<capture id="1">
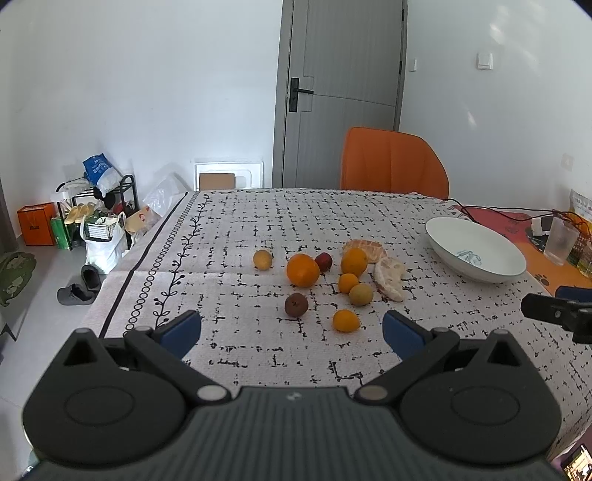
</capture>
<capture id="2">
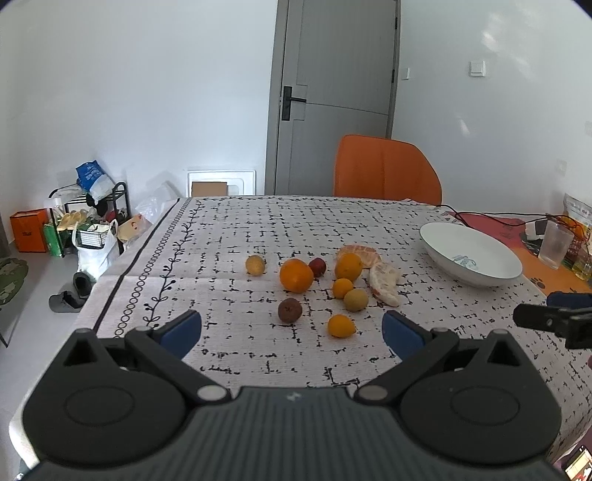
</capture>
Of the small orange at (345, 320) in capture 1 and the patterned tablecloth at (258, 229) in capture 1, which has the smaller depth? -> The small orange
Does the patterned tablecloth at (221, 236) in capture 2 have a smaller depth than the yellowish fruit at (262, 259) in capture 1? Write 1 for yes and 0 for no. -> 0
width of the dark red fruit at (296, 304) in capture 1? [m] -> 0.025 m
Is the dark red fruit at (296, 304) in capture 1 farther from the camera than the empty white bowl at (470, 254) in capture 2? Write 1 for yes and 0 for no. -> 0
